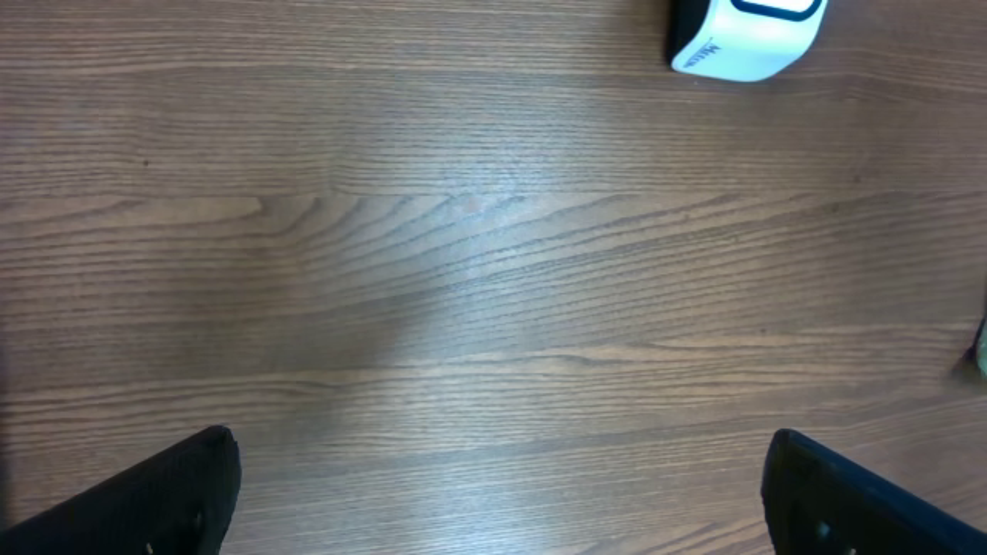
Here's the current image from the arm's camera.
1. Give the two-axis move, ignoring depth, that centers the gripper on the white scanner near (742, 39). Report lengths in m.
You'd go 0.172 metres to the right and 0.070 metres up.
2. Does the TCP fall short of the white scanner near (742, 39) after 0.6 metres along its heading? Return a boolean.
false
